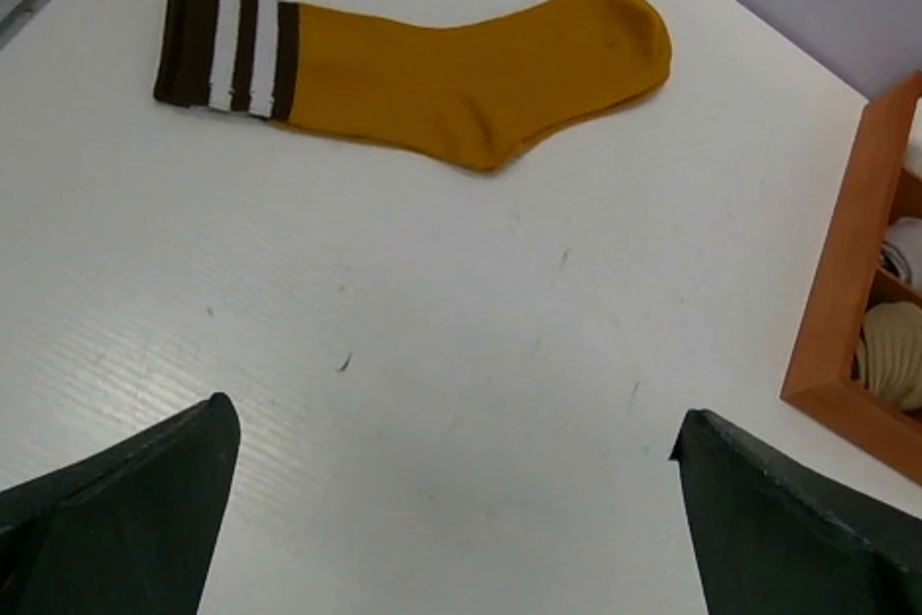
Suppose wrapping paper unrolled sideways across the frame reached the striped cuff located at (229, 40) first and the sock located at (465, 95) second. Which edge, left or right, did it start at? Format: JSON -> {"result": "left"}
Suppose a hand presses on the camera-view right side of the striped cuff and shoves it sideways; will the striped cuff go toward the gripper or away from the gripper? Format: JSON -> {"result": "away from the gripper"}
